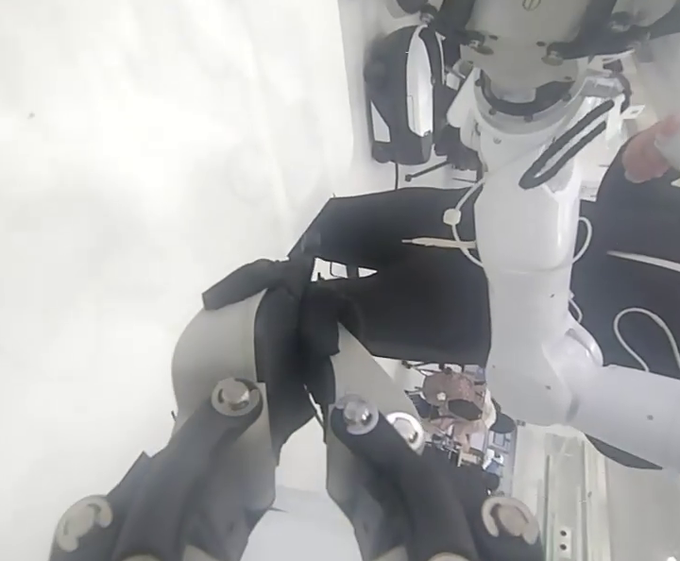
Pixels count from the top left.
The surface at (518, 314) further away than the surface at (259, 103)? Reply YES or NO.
YES
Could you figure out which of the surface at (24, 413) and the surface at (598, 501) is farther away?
the surface at (598, 501)
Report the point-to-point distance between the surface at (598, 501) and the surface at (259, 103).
480.5 cm
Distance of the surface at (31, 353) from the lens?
22.7 cm
